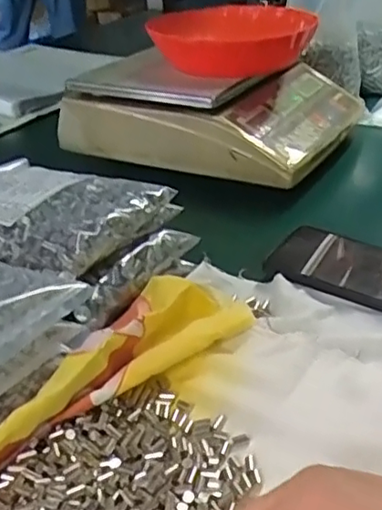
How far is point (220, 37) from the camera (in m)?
0.736
